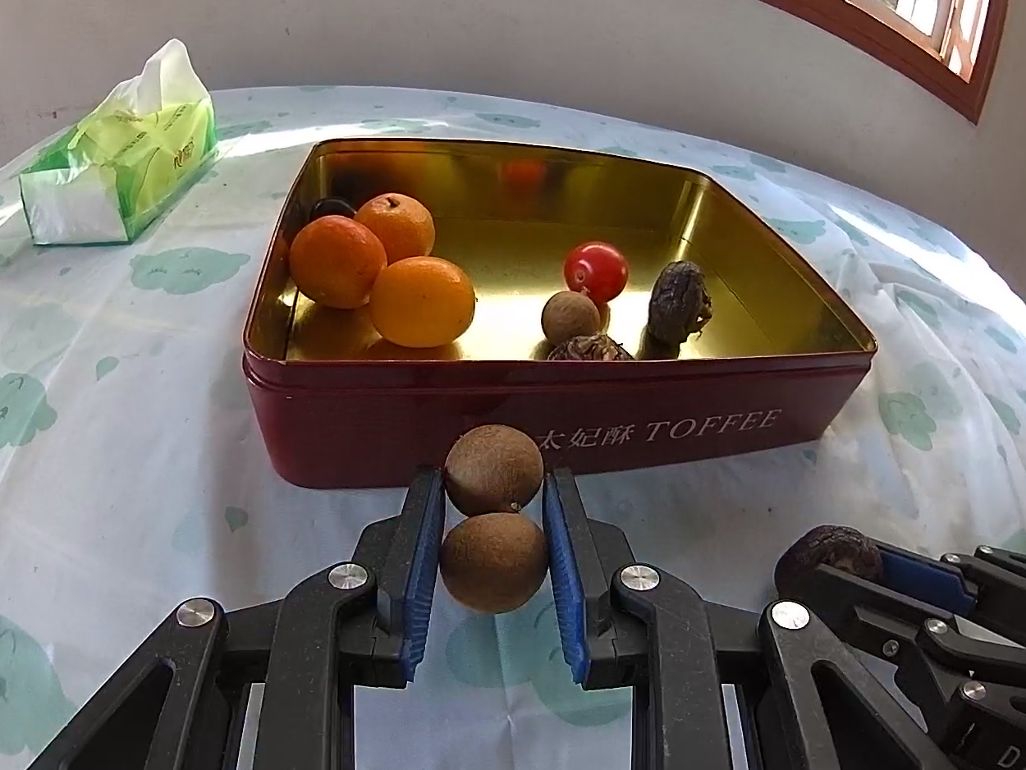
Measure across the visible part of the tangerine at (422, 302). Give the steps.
Real size ≈ 4.0 cm
Endpoints: (370, 302), (475, 302)
Size in the image = 475 - 370 = 105 px
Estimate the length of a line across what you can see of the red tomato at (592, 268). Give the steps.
Real size ≈ 3.0 cm
Endpoints: (567, 255), (625, 285)
Size in the image = √((625 - 567)² + (285 - 255)²) = 65 px
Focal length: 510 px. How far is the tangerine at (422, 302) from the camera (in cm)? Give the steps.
Distance = focal length × real size / size in the image = 510 × 4.0 / 105 = 19.4 cm
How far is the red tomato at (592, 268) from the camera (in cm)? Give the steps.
Distance = focal length × real size / size in the image = 510 × 3.0 / 65 = 23.5 cm
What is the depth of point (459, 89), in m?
0.636
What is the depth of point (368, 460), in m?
0.141
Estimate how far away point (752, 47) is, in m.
0.563
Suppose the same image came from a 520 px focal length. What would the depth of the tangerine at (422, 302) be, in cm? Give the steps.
Distance = focal length × real size / size in the image = 520 × 4.0 / 105 = 19.8 cm
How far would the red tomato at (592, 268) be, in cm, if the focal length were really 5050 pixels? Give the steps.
Distance = focal length × real size / size in the image = 5050 × 3.0 / 65 = 233.1 cm
